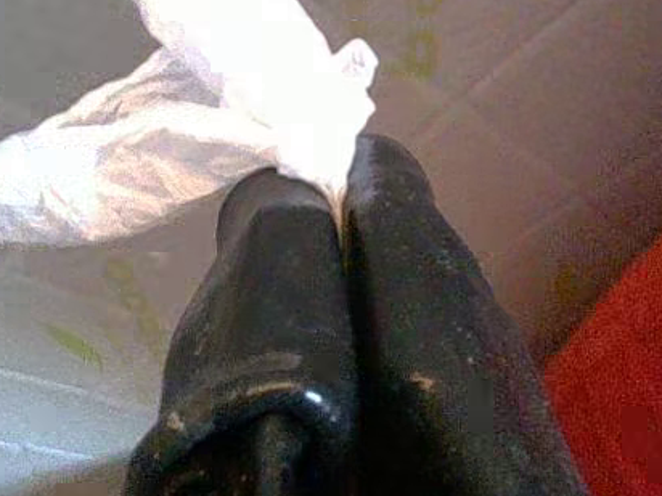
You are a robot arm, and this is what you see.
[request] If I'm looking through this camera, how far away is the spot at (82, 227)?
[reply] Roughly 0.094 m.
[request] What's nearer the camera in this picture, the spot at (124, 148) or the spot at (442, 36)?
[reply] The spot at (124, 148) is in front.
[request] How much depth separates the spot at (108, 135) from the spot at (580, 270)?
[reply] The gap is 0.272 m.
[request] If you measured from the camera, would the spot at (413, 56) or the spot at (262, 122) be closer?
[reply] Pretty sure it's the spot at (262, 122).
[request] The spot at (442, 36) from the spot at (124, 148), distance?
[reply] Estimated: 0.171 m.
